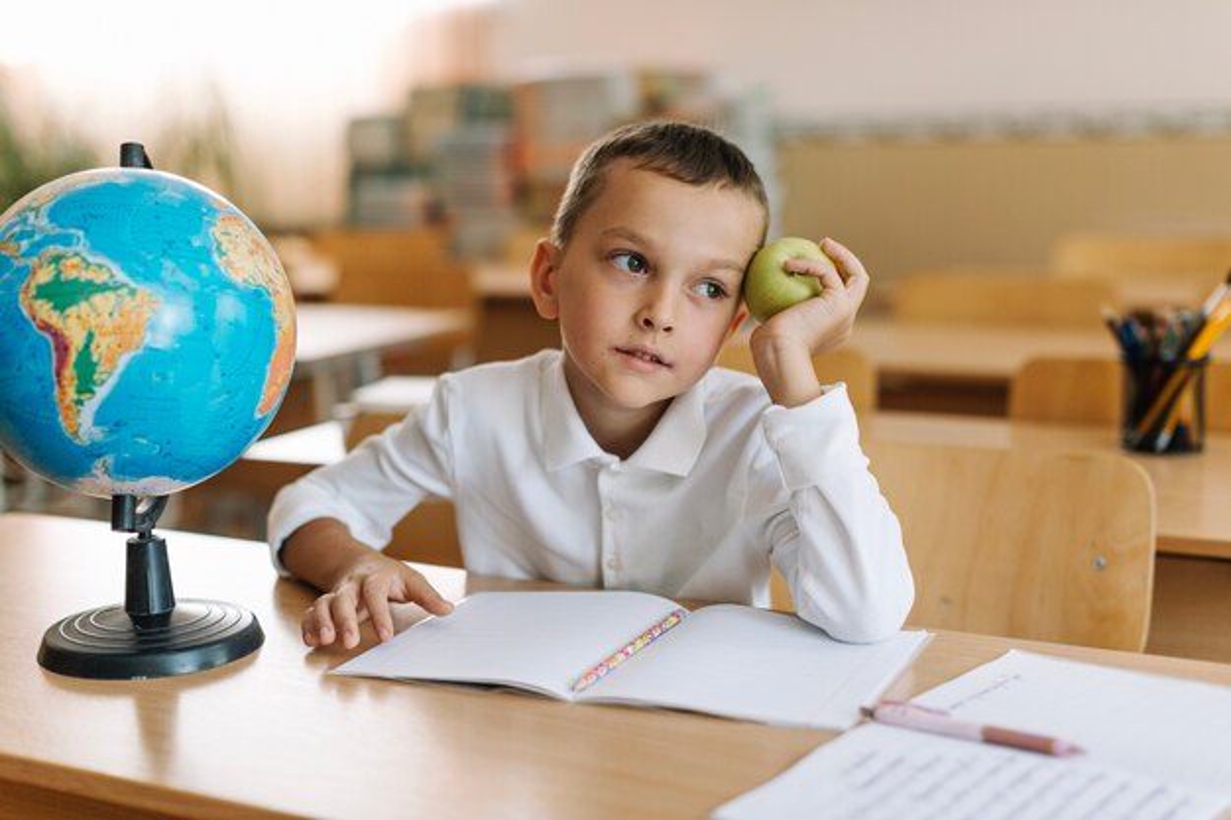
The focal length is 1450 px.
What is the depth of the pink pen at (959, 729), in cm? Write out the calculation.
Edges: (865, 708), (1081, 750)
Physical size across the line of sight ≈ 15.2 cm
Size in pixels = √((1081 − 865)² + (750 − 708)²) = 220 px
Depth = focal length × physical size ÷ size in pixels = 1450 × 15.2 ÷ 220 = 100.2 cm
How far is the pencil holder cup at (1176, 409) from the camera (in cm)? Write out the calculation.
Edges: (1151, 362), (1151, 454)
Physical size across the line of sight ≈ 14.4 cm
Size in pixels = 454 − 362 = 92 px
Depth = focal length × physical size ÷ size in pixels = 1450 × 14.4 ÷ 92 = 227.0 cm
